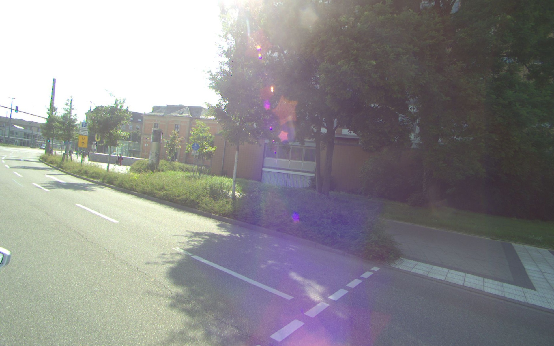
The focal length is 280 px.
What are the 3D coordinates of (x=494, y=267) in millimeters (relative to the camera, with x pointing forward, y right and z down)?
(6641, 5043, 1952)

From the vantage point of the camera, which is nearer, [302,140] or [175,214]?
[175,214]

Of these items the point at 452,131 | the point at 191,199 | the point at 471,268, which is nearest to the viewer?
the point at 471,268

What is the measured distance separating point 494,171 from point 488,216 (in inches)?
109

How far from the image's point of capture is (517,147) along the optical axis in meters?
10.8

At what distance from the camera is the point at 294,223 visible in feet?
24.6

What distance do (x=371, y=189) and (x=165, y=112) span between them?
54.9 meters

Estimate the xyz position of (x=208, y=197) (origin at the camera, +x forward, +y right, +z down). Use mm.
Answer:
(10249, -2512, 578)

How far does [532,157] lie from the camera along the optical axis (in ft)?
40.4

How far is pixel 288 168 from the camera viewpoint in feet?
97.6

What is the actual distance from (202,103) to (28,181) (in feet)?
31.6

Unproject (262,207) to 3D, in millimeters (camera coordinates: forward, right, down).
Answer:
(8160, -457, 740)

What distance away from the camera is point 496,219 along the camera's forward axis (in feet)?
50.9

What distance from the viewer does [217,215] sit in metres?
9.33

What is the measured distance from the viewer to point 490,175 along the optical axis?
18.3 meters

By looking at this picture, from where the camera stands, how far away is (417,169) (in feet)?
82.8

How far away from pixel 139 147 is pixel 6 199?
176 ft

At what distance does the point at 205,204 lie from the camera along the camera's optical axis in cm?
997

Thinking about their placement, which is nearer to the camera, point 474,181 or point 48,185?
point 48,185

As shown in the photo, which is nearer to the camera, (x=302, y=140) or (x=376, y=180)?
(x=302, y=140)

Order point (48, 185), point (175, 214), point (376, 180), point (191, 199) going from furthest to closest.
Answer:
1. point (376, 180)
2. point (48, 185)
3. point (191, 199)
4. point (175, 214)

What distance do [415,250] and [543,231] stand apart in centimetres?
914

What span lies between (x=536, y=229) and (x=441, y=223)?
495cm
